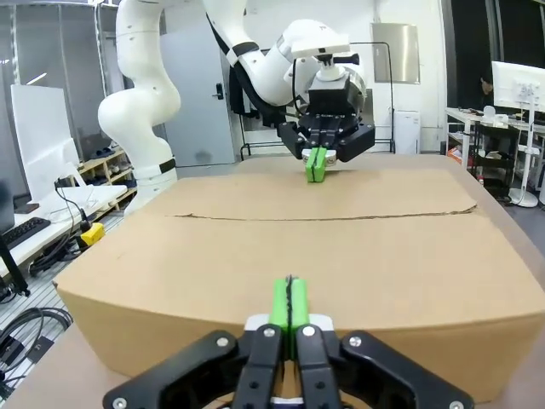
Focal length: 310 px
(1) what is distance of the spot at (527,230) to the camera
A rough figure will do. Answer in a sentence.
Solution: The depth is 1.8m.
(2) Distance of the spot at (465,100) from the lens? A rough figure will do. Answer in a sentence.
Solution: The camera is 3.1m from the spot at (465,100).
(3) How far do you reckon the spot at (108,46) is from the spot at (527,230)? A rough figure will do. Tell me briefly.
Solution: Roughly 4.8m.
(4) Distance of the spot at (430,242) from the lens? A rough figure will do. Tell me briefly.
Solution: Around 0.2m.
